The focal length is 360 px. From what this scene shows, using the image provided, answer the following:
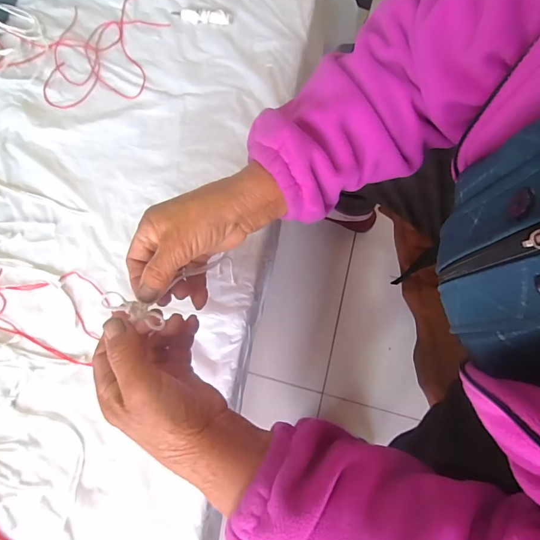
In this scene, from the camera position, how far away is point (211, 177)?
41.6cm

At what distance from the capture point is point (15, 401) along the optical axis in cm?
38.8

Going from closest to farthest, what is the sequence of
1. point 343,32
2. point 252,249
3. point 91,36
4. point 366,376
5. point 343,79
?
point 343,79
point 252,249
point 91,36
point 343,32
point 366,376

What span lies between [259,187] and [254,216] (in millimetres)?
27

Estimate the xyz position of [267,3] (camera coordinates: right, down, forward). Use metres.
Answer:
(-0.004, -0.377, 0.460)

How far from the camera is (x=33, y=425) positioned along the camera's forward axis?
1.265 feet

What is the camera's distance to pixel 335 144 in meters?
0.28

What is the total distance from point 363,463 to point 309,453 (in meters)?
0.04

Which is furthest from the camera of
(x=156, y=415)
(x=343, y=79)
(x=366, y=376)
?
(x=366, y=376)

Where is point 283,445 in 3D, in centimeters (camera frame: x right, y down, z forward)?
(1.0, 11.7, 26.1)

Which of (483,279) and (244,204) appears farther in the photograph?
(244,204)

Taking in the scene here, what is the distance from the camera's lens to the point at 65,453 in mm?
383

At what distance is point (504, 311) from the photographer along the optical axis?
7.23 inches

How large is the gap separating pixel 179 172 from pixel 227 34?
0.689 ft

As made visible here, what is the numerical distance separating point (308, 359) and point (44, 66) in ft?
2.25

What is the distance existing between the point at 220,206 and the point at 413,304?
15.59 inches

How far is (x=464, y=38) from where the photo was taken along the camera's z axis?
8.36 inches

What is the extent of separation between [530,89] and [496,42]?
49 millimetres

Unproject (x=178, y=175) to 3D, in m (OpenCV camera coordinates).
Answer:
(-0.109, -0.116, 0.420)

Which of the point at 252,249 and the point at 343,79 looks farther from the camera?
the point at 252,249

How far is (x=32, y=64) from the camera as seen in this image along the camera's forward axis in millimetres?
455

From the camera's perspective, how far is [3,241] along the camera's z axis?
1.348 feet
